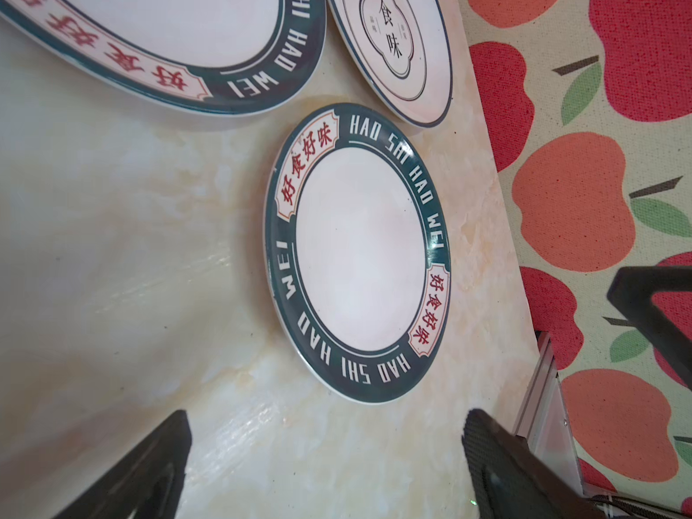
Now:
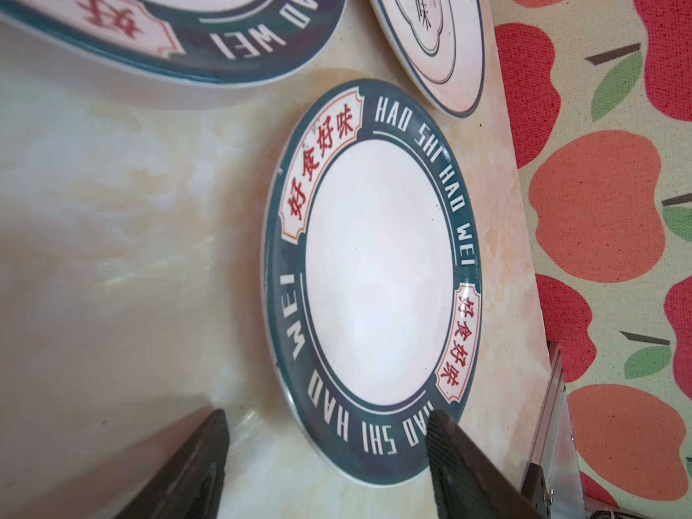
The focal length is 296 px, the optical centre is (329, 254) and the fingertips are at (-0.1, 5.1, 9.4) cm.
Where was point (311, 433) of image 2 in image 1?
[300, 349]
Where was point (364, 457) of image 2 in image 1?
[342, 381]
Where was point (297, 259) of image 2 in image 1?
[289, 232]
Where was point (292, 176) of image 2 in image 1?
[284, 173]
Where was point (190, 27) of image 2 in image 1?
[215, 79]
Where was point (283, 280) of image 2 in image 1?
[279, 245]
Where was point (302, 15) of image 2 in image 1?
[290, 62]
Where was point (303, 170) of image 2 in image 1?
[292, 170]
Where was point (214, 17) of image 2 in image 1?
[229, 70]
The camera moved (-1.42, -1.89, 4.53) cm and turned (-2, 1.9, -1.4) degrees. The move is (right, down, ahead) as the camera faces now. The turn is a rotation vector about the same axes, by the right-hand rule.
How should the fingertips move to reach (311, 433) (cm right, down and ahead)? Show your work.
Same point in image 1: (300, 349)
Lens distortion: small
Without the rotation = (300, 349) rotated by (2, -1.9, 1.4) degrees = (288, 337)
Parallax in y = 337 - 433 = -96 px
Pixels from centre = 337 - 254 = 83 px
Depth = (focal length * move down - pixels from centre * move ahead) / parallax = (296 * (-1.89) - 83 * 4.53) / (-96) = (-559.44 - 375.99) / (-96) = -935.43 / (-96) = 9.7 cm
Right of the camera ≈ -0.6 cm
Down from the camera ≈ 5.5 cm
From the fingertips = (right, down, depth) - fingertips = (-0.6, 5.5, 9.7) - (-0.1, 5.1, 9.4) = (-0.5, 0.4, 0.3) cm
Is that point where the fingertips would close? yes
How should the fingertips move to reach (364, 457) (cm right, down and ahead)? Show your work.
Same point in image 1: (342, 381)
Lens distortion: small
Without the rotation = (342, 381) rotated by (2, -1.9, 1.4) degrees = (329, 369)
Parallax in y = 369 - 457 = -88 px
Pixels from centre = 369 - 254 = 115 px
Depth = (focal length * move down - pixels from centre * move ahead) / parallax = (296 * (-1.89) - 115 * 4.53) / (-88) = (-559.44 - 520.95) / (-88) = -1080.39 / (-88) = 12.3 cm
Right of the camera ≈ 1.5 cm
Down from the camera ≈ 7.9 cm
From the fingertips = (right, down, depth) - fingertips = (1.5, 7.9, 12.3) - (-0.1, 5.1, 9.4) = (1.6, 2.8, 2.9) cm
Is that point where the fingertips would close? no
